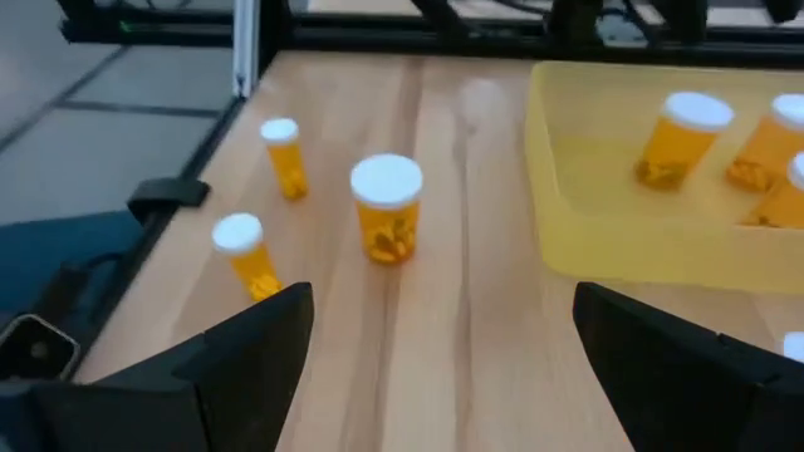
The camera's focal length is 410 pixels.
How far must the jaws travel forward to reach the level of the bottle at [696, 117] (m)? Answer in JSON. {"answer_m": 0.203}
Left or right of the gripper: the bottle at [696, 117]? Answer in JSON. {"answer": "right"}
